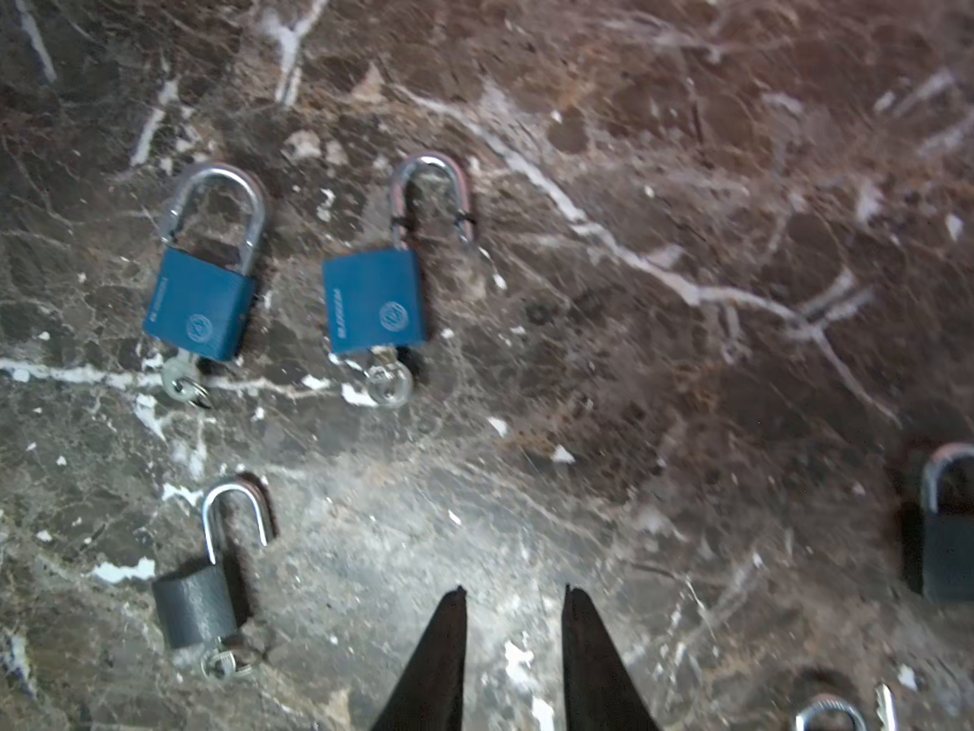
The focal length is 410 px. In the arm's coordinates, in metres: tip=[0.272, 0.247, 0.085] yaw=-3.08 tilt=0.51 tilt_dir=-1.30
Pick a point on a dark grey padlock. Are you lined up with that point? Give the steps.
Dark grey padlock: pixel (972, 546)
Spot straight below the gripper: (527, 518)
Gap right in the picture ≈ 0.153 m
Gap up in the picture ≈ -0.002 m
Picture right, in the arm's axes = (cos(yaw), sin(yaw)) = (cos(-3.08), sin(-3.08)) = (-0.998, -0.062)
Picture up, in the arm's axes = (-sin(yaw), cos(yaw)) = (0.062, -0.998)
Move = gap right * picture right + gap up * picture up = 0.153 * (-0.998, -0.062) + (-0.002) * (0.062, -0.998) = (-0.153, -0.007) m
Goal = tip + move = (0.272, 0.247) + (-0.153, -0.007) = (0.119, 0.240) m
Length of the move = sqrt((-0.153)^2 + (-0.007)^2) = 0.153 m
Lined up (within 0.02 m)? 0.153 >= 0.02, so no
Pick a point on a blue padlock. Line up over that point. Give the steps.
Blue padlock: pixel (196, 315)
Spot straight below the gripper: (527, 518)
Gap right in the picture ≈ -0.131 m
Gap up in the picture ≈ 0.077 m
Picture right, in the arm's axes = (cos(yaw), sin(yaw)) = (cos(-3.08), sin(-3.08)) = (-0.998, -0.062)
Picture up, in the arm's axes = (-sin(yaw), cos(yaw)) = (0.062, -0.998)
Move = gap right * picture right + gap up * picture up = -0.131 * (-0.998, -0.062) + 0.077 * (0.062, -0.998) = (0.136, -0.069) m
Goal = tip + move = (0.272, 0.247) + (0.136, -0.069) = (0.408, 0.178) m
Length of the move = sqrt(0.136^2 + (-0.069)^2) = 0.153 m
Lined up already (within 0.02 m)? 0.153 >= 0.02, so no
